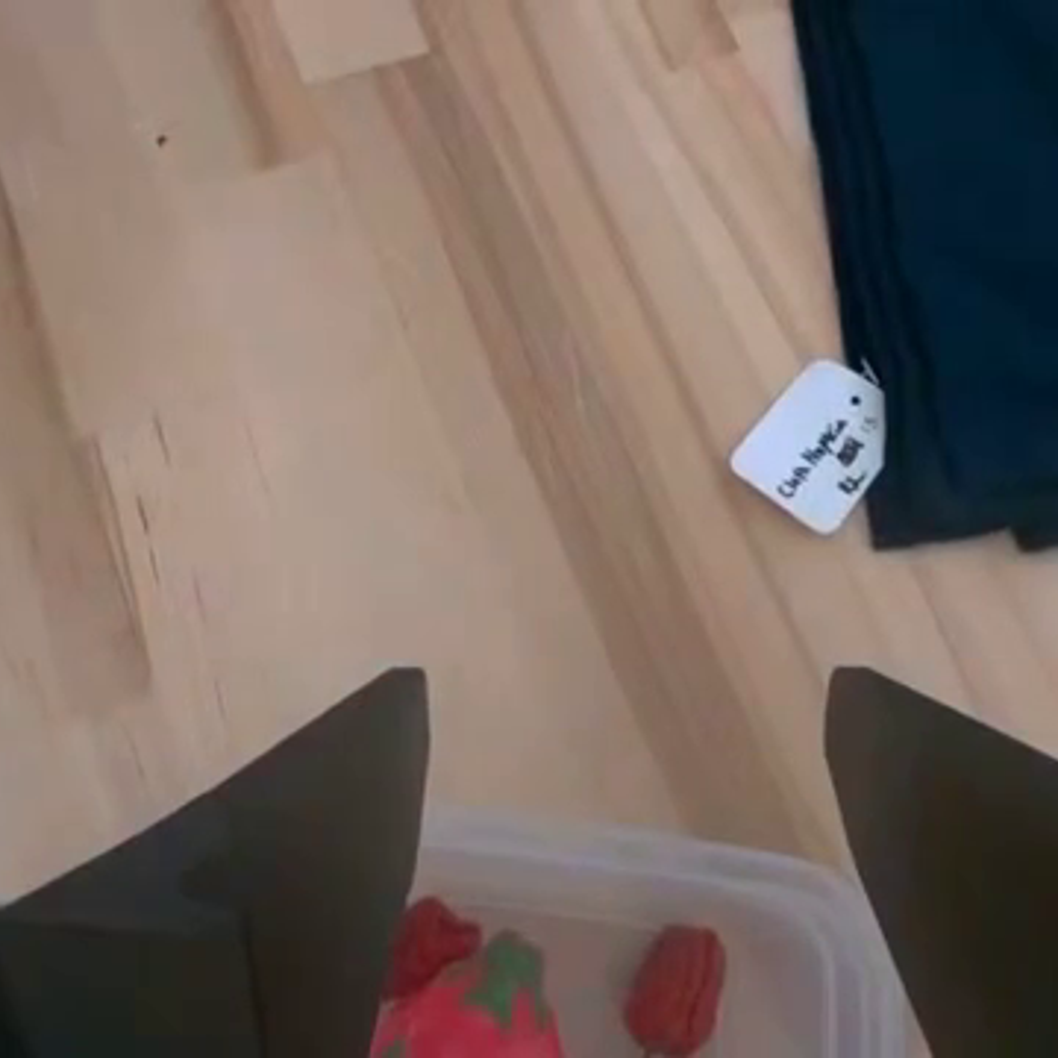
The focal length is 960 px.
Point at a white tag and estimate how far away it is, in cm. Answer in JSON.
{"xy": [809, 456], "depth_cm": 26.8}
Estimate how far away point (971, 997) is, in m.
0.078
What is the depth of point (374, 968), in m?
0.084
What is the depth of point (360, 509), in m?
0.256
